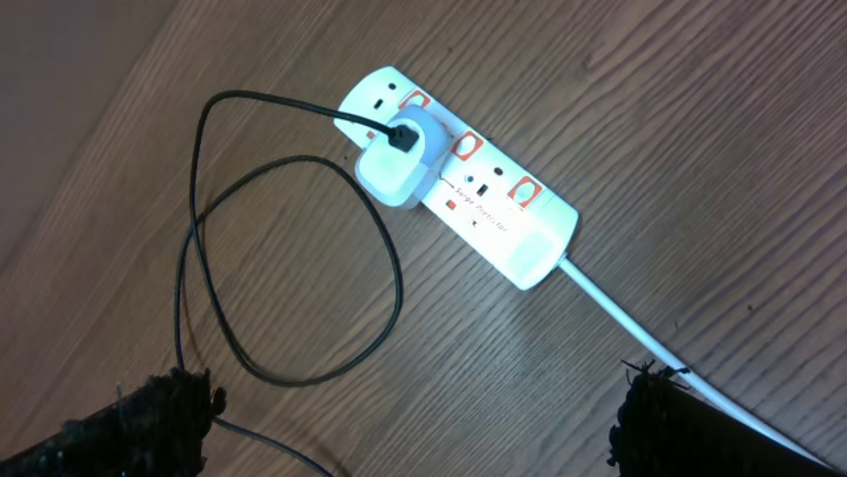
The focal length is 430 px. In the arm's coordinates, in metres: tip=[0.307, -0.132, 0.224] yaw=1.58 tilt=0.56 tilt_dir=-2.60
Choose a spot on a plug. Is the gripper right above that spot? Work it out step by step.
Plug: at (401, 159)
Going straight down, the gripper lands at: (517, 299)
Error right in the image ≈ -0.071 m
Error up in the image ≈ 0.097 m
Image right, in the arm's axes = (cos(yaw), sin(yaw)) = (cos(1.58), sin(1.58)) = (-0.009, 1.000)
Image up, in the arm's axes = (-sin(yaw), cos(yaw)) = (-1.000, -0.009)
Move = error right × image right + error up × image up = -0.071 × (-0.009, 1.000) + 0.097 × (-1.000, -0.009) = (-0.096, -0.072) m
Goal = tip + move = (0.307, -0.132) + (-0.096, -0.072) = (0.211, -0.204) m
Distance to move = √((-0.096)² + (-0.072)²) = 0.120 m
Lined up (within 0.02 m)? 0.120 ≥ 0.02, so no
